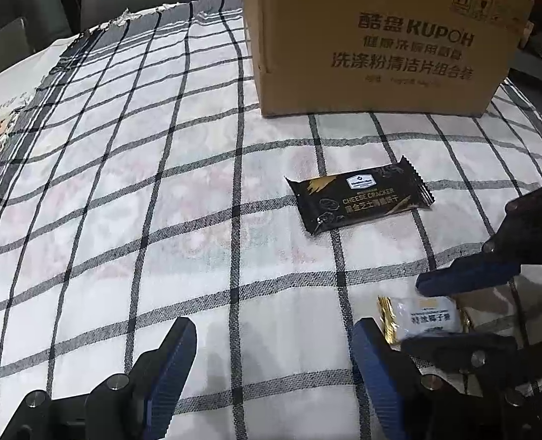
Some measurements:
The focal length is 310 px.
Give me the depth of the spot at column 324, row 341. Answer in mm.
I'd estimate 144 millimeters.

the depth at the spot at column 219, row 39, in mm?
348 millimeters.

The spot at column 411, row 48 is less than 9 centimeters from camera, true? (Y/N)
N.

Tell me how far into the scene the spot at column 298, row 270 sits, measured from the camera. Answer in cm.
Close to 16.7 centimeters.

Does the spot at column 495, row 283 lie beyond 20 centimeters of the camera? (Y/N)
N.

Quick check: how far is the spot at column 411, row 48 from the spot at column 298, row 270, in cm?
~18.5 centimeters

